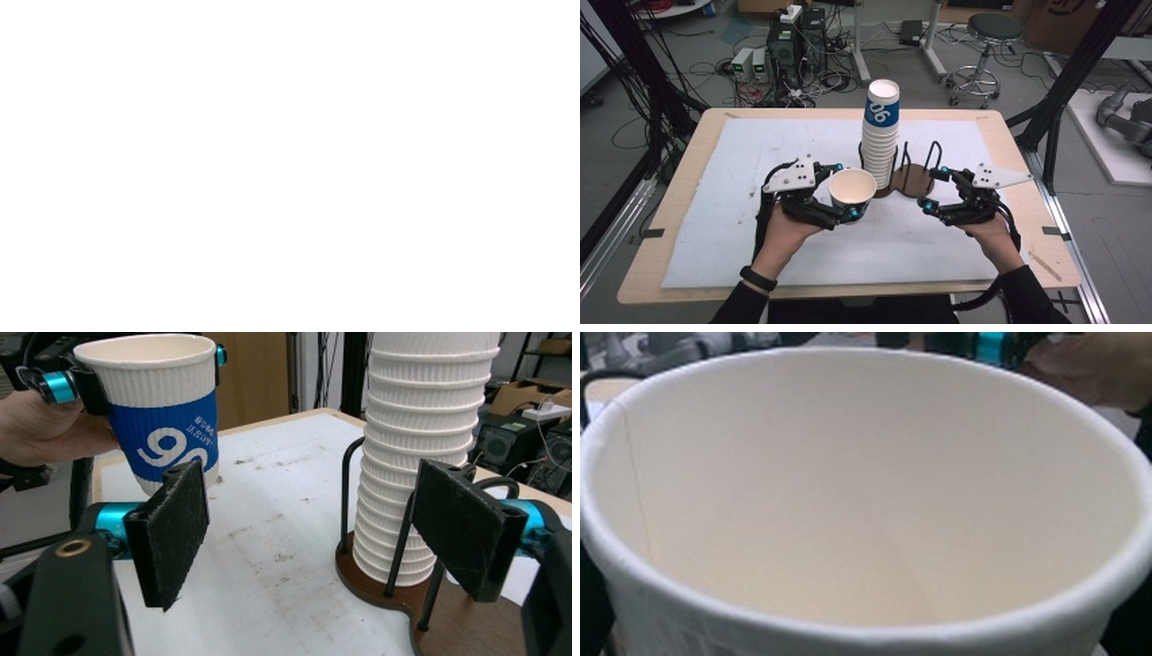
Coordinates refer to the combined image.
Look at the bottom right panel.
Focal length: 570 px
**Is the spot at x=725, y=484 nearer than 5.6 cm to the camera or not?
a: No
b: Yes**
a

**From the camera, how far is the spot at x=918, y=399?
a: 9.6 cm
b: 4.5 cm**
a

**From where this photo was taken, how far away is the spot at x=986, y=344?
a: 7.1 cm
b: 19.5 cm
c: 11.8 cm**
b

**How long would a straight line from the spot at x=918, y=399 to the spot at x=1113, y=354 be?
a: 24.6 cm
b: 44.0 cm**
a

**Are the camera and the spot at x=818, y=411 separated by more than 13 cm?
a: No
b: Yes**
a

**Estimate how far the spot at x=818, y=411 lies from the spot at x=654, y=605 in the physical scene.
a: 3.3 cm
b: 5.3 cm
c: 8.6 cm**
b

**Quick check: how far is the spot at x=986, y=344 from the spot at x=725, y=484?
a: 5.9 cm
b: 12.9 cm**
b

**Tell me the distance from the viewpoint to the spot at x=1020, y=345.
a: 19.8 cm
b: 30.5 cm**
a

